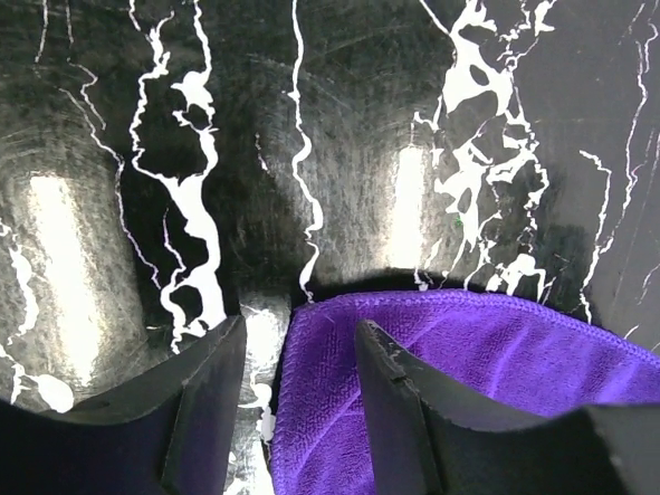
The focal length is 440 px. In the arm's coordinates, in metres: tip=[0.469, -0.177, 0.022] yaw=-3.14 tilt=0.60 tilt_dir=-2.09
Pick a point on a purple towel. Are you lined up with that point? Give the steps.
Purple towel: at (537, 360)
Spot straight below the gripper: (293, 321)
Offset right in the picture ~ 0.116 m
Offset up in the picture ~ -0.034 m
Picture right, in the arm's axes = (cos(yaw), sin(yaw)) = (cos(-3.14), sin(-3.14)) = (-1.000, -0.002)
Picture up, in the arm's axes = (-sin(yaw), cos(yaw)) = (0.002, -1.000)
Move = offset right * picture right + offset up * picture up = 0.116 * (-1.000, -0.002) + (-0.034) * (0.002, -1.000) = (-0.116, 0.034) m
New position = tip + move = (0.469, -0.177) + (-0.116, 0.034) = (0.353, -0.143) m
Length of the move = sqrt((-0.116)**2 + 0.034**2) = 0.121 m
Lined up (within 0.02 m)? 0.121 >= 0.02, so no
